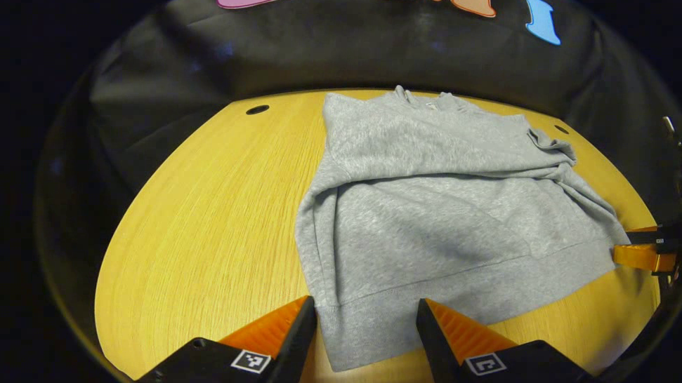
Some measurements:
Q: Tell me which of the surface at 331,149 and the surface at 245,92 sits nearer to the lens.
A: surface at 331,149
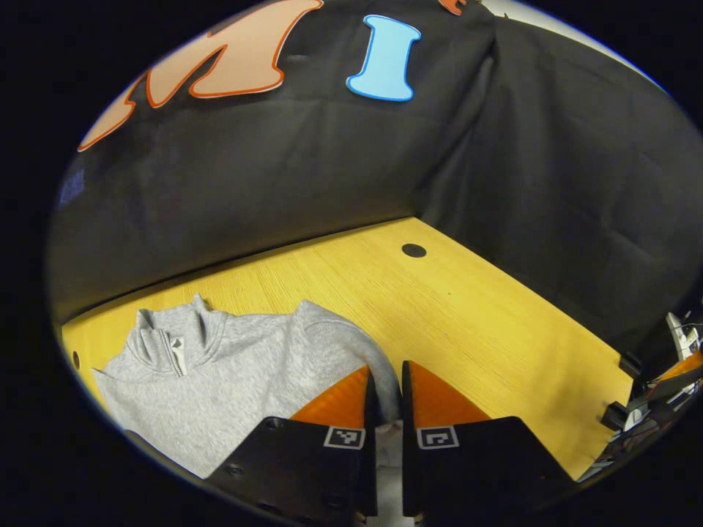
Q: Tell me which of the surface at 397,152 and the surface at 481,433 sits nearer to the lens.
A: surface at 481,433
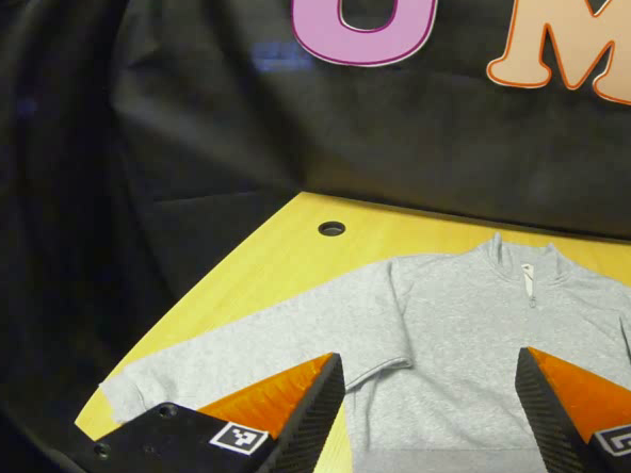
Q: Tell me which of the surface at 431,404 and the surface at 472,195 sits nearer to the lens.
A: surface at 431,404
